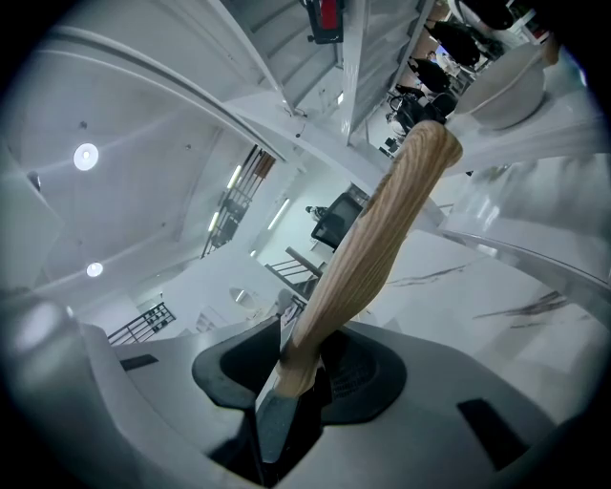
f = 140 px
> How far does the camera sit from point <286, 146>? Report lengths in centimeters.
Somewhere near 243.5 centimeters.
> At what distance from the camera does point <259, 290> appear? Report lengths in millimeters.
Maybe 2451 millimeters.
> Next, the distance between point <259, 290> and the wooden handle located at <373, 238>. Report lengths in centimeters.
~266.9 centimeters
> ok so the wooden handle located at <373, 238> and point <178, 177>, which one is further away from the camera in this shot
Probably point <178, 177>.
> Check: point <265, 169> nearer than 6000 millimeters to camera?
Yes.
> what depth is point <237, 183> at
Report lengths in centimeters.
That's 375.5 centimeters.
